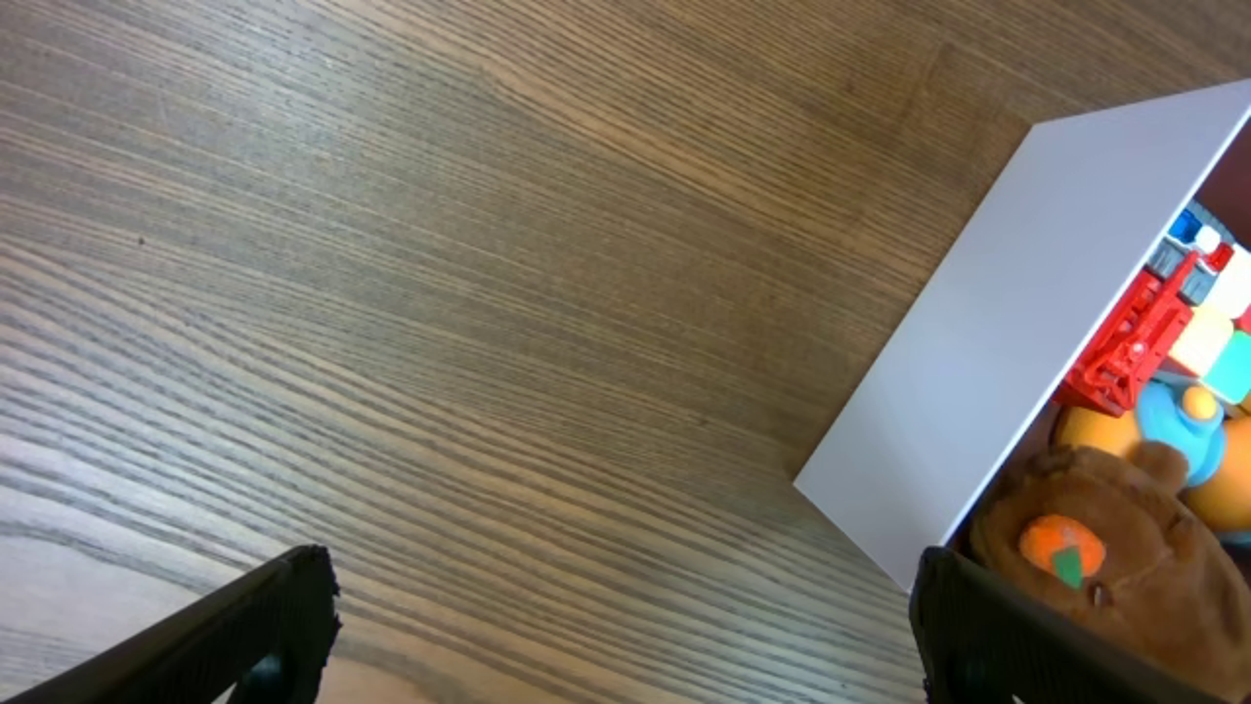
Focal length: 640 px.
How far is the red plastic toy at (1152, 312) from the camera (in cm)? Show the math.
Real span: about 6.2 cm
Opposite edges: (1089, 408), (1194, 250)
Apparent span = sqrt((1194 - 1089)^2 + (408 - 250)^2) = 190 px
Depth = focal length * real span / apparent span = 640 * 6.2 / 190 = 20.9 cm
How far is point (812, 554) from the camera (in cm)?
29.9
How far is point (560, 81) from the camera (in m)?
0.242
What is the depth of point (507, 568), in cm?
27.8
